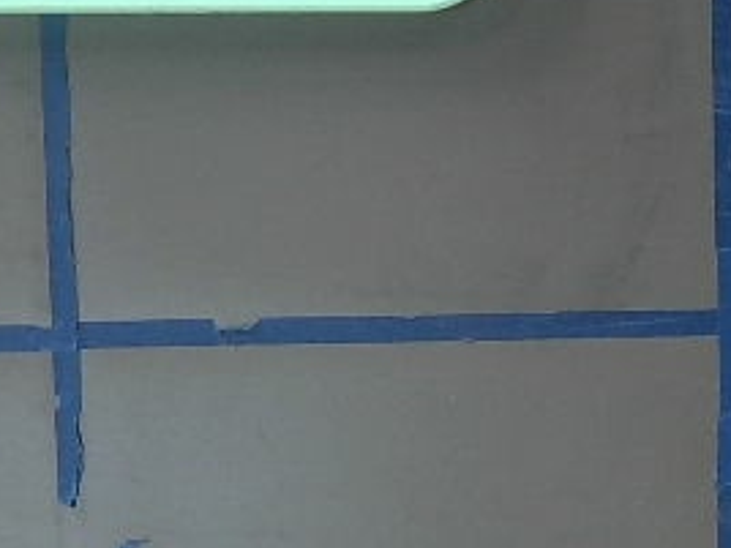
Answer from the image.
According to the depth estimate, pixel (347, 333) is 46.7cm from the camera.
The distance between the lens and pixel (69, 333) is 48.2cm.
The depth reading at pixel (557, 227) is 45.5cm.
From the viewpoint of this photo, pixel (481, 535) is 46.2cm away.
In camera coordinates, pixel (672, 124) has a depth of 44.8cm.
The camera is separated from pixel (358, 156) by 46.5cm.
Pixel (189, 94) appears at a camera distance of 47.3cm.
